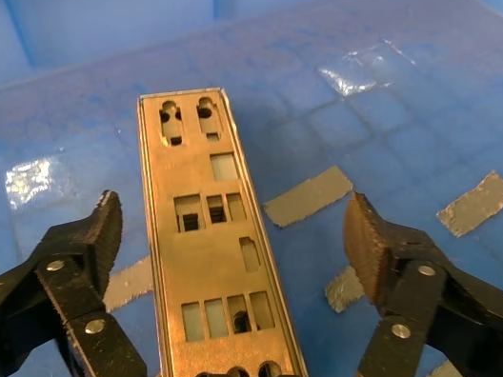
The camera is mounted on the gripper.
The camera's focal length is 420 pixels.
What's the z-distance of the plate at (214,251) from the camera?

The plate at (214,251) sits about 15.9 centimeters away.

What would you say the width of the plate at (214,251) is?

Close to 4.6 centimeters.

